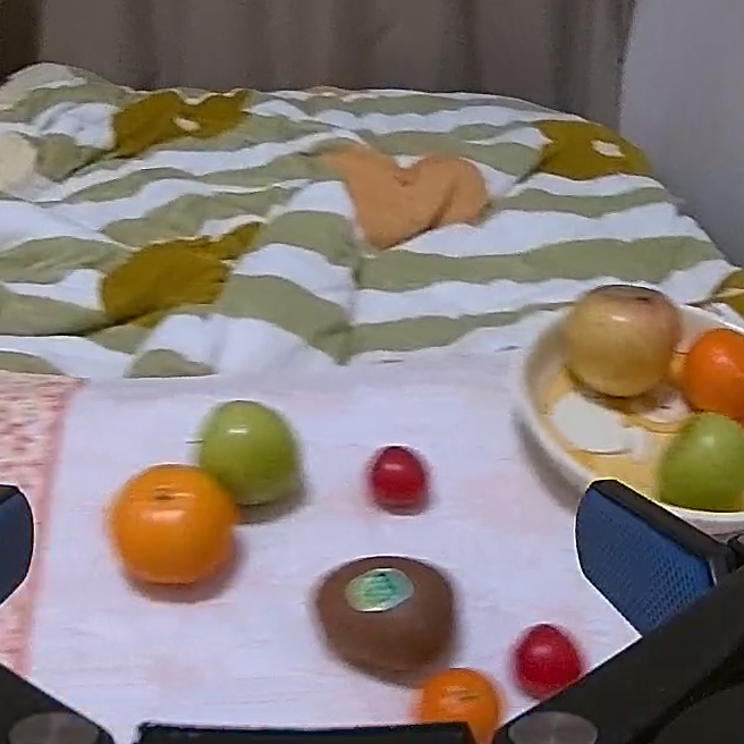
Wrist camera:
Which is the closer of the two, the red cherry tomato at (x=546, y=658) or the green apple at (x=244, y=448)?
The red cherry tomato.
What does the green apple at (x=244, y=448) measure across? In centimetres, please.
4.9 centimetres.
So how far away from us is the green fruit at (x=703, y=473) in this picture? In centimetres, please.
39.2 centimetres.
